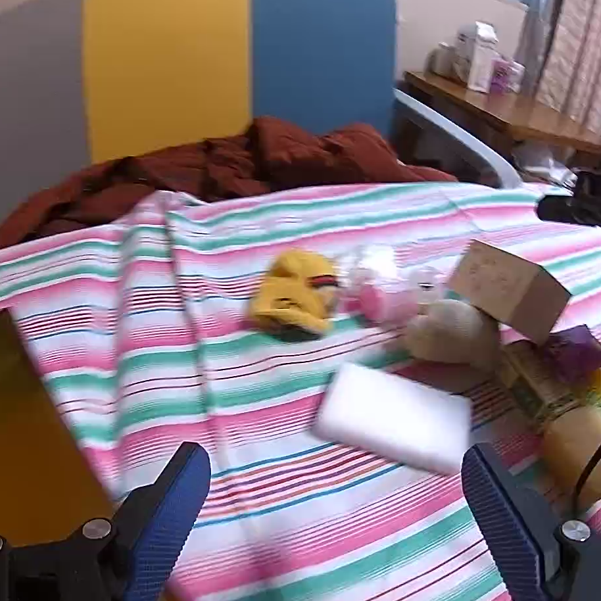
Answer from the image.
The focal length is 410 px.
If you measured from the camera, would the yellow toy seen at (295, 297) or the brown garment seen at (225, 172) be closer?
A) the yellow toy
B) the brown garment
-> A
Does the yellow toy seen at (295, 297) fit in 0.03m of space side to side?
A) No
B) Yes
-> A
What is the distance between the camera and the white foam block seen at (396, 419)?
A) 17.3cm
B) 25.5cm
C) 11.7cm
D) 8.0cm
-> B
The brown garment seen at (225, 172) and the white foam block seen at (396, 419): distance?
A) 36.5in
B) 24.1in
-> B
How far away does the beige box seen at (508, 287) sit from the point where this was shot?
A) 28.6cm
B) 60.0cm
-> A
